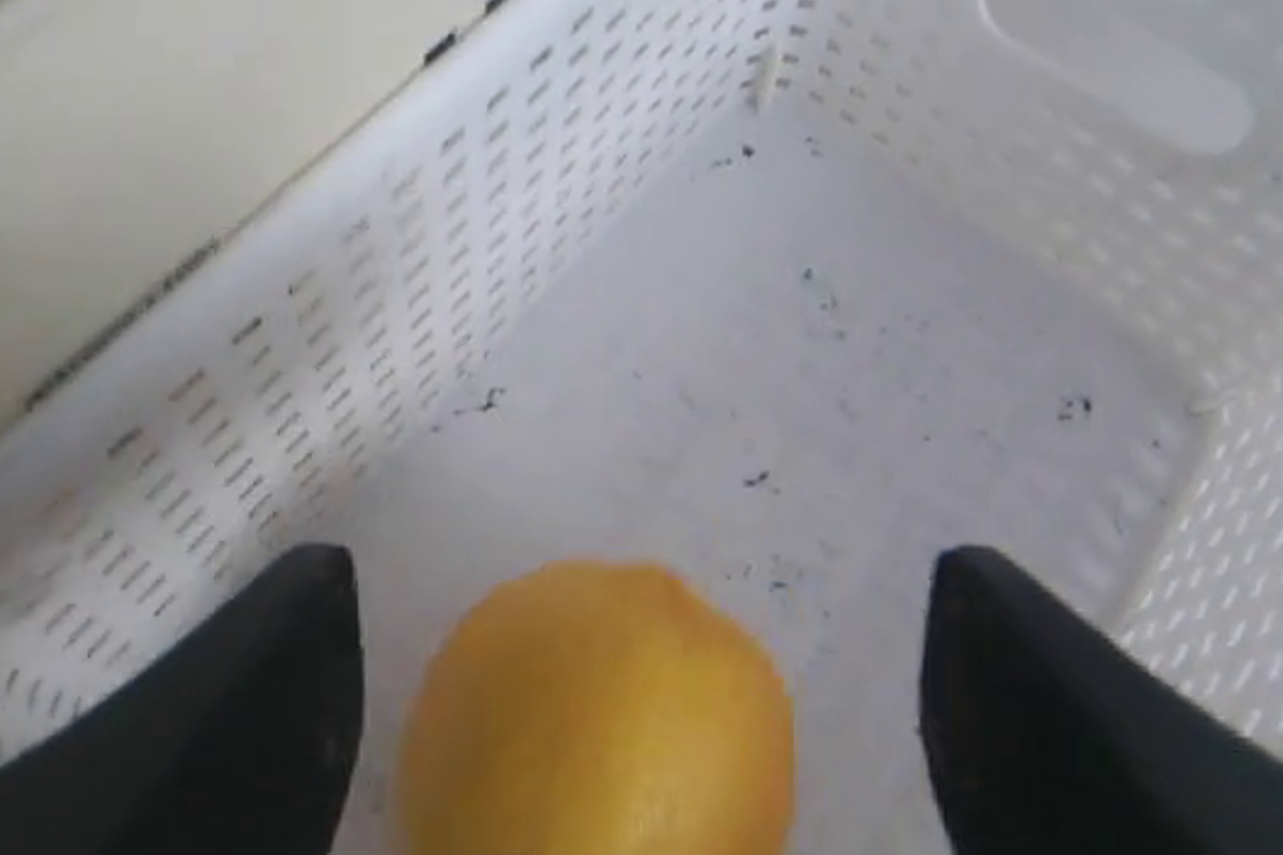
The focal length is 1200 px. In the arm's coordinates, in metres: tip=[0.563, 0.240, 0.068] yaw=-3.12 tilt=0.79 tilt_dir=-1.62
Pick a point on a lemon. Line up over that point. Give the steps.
Lemon: at (597, 761)
Going straight down, the gripper lands at: (611, 691)
Offset right in the image ~ -0.002 m
Offset up in the image ~ -0.009 m
Image right, in the arm's axes = (cos(yaw), sin(yaw)) = (cos(-3.12), sin(-3.12)) = (-1.000, -0.022)
Image up, in the arm's axes = (-sin(yaw), cos(yaw)) = (0.022, -1.000)
Move = offset right * image right + offset up * image up = -0.002 * (-1.000, -0.022) + (-0.009) * (0.022, -1.000) = (0.002, 0.009) m
New position = tip + move = (0.563, 0.240) + (0.002, 0.009) = (0.565, 0.249) m
Length of the move = sqrt(0.002**2 + 0.009**2) = 0.009 m
Lined up before the move (within 0.02 m)? 0.009 < 0.02, so yes
